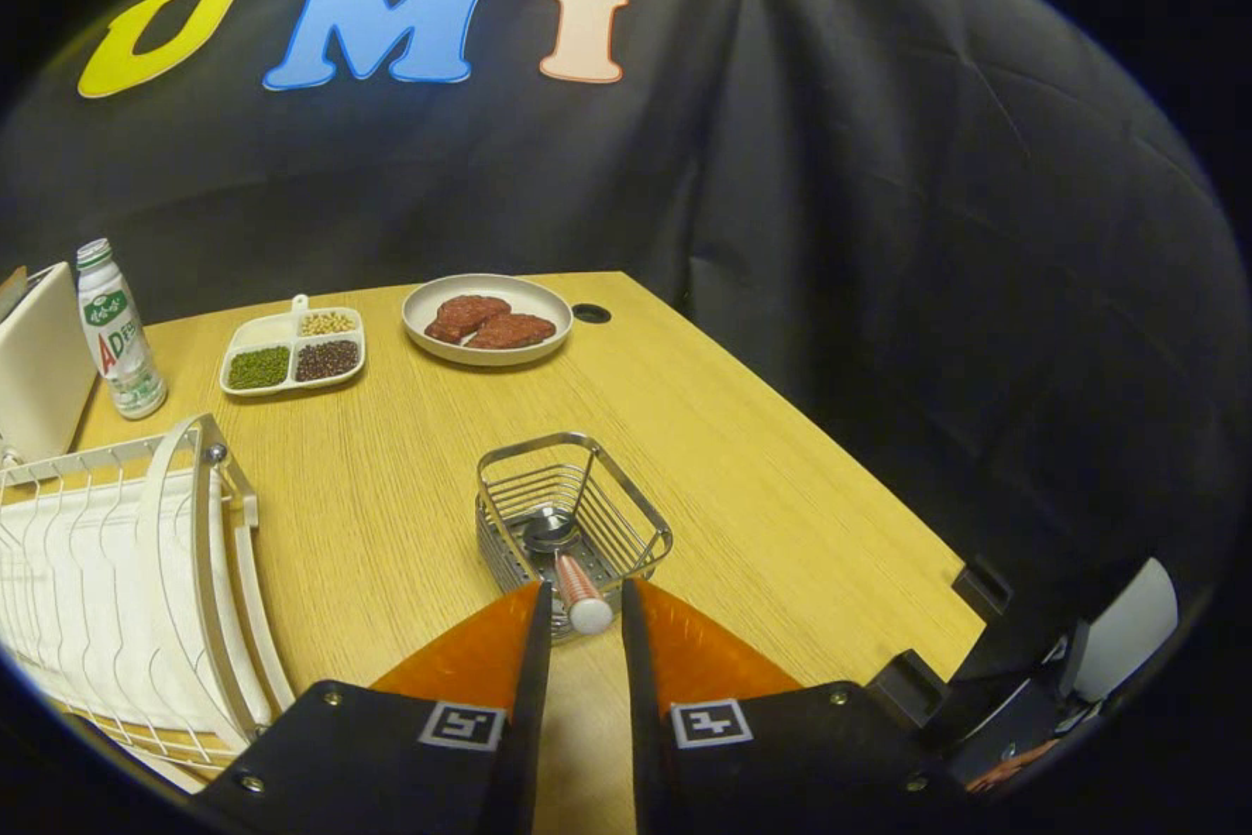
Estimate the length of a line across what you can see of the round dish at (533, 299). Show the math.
Physical size ≈ 19.4 cm
Edge pixels: (402, 320), (573, 320)
Apparent size = 573 − 402 = 171 px
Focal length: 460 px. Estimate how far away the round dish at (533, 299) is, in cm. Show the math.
Depth = focal length × physical size ÷ apparent size = 460 × 19.4 ÷ 171 = 52.2 cm
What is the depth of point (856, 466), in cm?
41.1
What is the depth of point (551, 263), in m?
0.846
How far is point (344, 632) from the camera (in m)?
0.204
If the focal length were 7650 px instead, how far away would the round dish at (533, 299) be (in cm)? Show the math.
Depth = focal length × physical size ÷ apparent size = 7650 × 19.4 ÷ 171 = 867.9 cm
